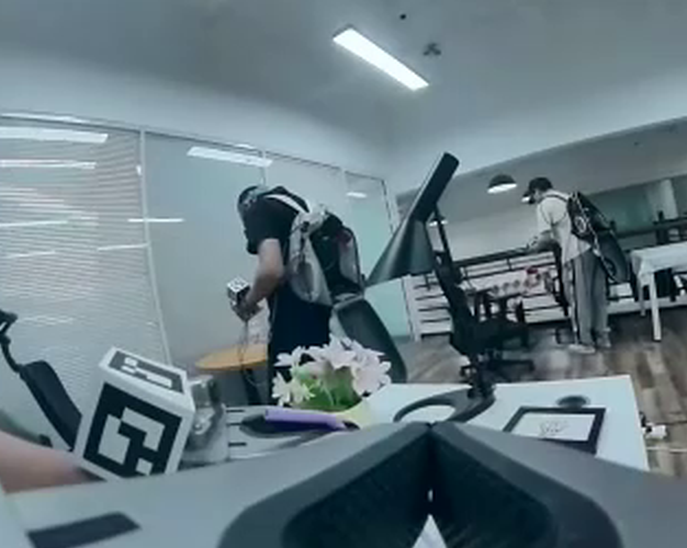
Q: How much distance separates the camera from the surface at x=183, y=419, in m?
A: 0.19 m
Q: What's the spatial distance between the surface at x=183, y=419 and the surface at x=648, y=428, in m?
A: 1.90 m
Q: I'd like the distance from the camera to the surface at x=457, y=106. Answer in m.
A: 3.89 m
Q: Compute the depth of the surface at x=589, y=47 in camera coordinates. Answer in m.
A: 2.67 m
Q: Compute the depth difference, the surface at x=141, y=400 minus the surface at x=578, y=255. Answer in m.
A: -1.99 m
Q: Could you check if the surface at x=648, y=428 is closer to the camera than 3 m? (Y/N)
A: Y
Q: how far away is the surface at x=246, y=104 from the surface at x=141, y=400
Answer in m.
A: 3.51 m
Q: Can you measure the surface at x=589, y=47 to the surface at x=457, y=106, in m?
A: 1.82 m
